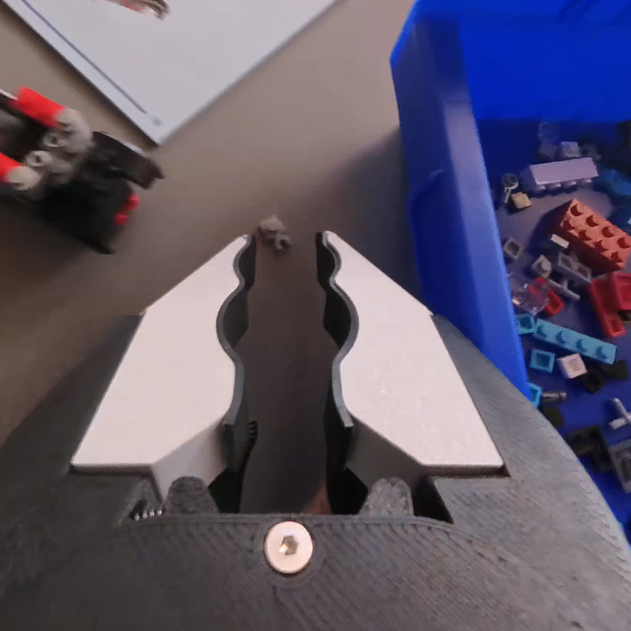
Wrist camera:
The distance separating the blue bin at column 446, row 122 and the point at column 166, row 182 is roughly 10.7 centimetres.
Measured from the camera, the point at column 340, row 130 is 17.2 centimetres away.
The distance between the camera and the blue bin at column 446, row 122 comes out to 12.3 centimetres.
